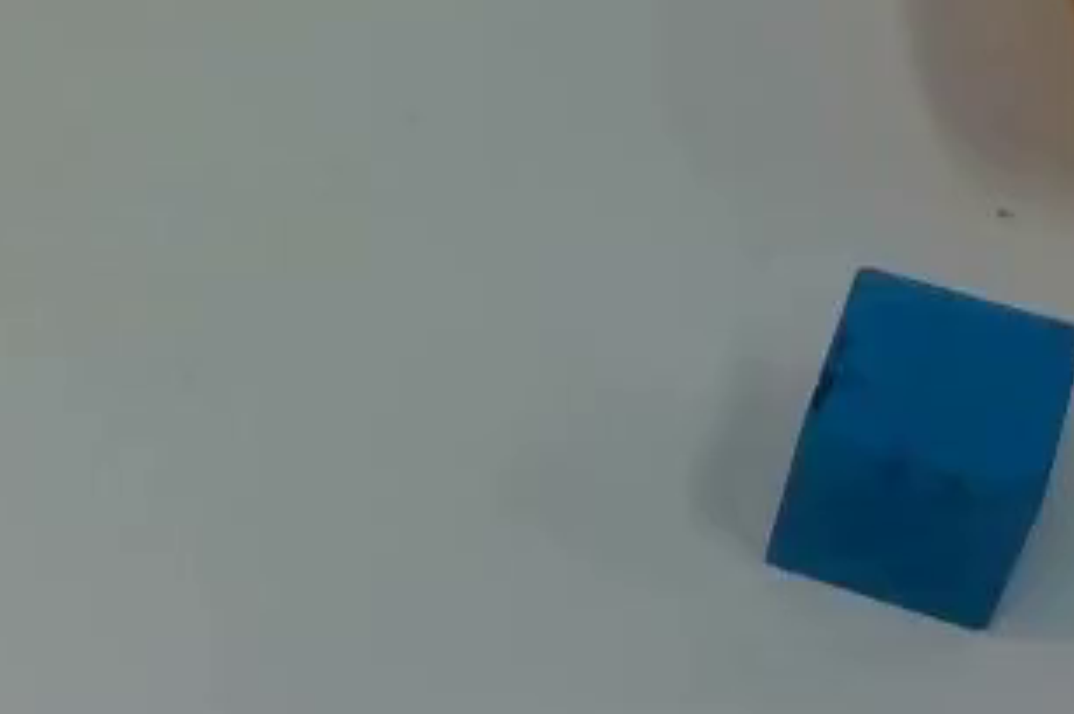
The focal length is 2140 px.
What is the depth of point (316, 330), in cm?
51.9
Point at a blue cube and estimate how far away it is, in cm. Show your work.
Pixel: (939, 407)
Opposite edges: (879, 596), (974, 299)
Apparent size = sqrt((974 - 879)^2 + (596 - 299)^2) = 312 px
Actual size: about 6.6 cm
Distance from the camera = focal length * actual size / apparent size = 2140 * 6.6 / 312 = 45.3 cm
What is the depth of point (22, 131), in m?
0.57
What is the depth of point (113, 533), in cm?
47.9
